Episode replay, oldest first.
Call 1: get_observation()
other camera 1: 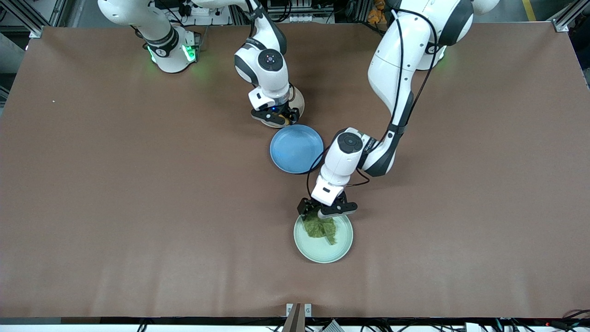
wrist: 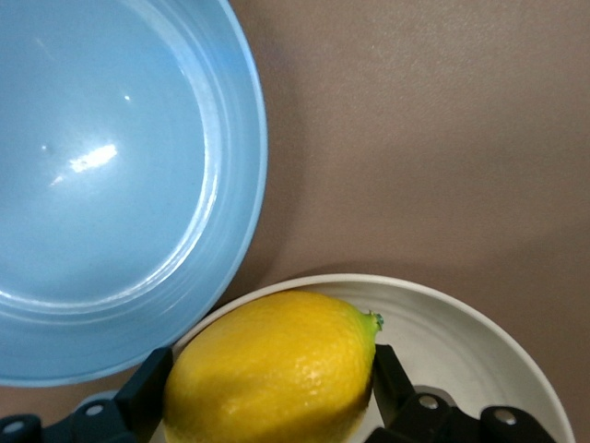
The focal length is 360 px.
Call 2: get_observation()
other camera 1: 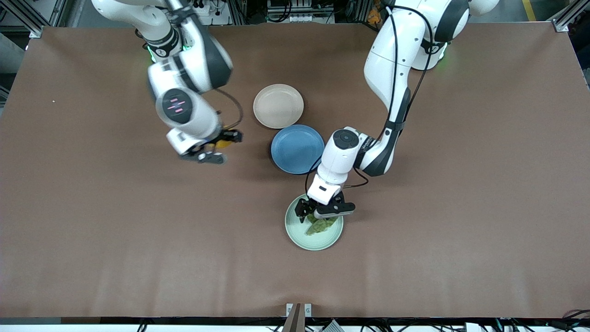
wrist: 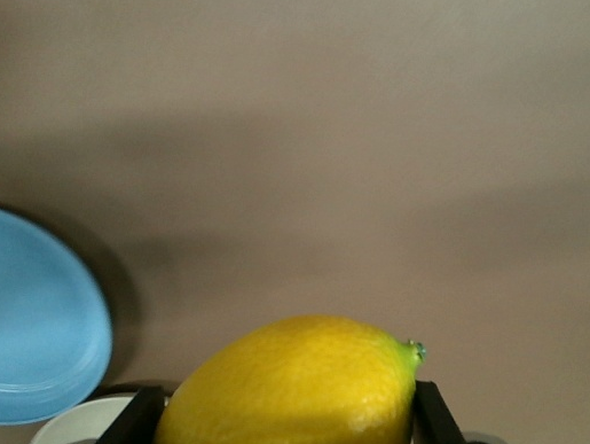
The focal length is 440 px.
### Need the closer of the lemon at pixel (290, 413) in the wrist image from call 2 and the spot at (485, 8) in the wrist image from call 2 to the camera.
lemon at pixel (290, 413) in the wrist image from call 2

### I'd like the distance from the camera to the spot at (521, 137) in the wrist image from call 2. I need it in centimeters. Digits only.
30.5

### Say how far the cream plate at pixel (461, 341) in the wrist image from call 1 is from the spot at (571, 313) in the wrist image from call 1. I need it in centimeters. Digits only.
5.8

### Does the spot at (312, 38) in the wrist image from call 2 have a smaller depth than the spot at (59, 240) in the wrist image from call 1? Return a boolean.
False

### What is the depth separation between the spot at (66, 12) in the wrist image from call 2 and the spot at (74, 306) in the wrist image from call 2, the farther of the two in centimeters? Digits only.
6.2

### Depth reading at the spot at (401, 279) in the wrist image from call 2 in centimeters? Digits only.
34.2

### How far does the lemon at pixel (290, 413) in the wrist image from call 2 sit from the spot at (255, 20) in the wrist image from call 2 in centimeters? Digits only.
24.6

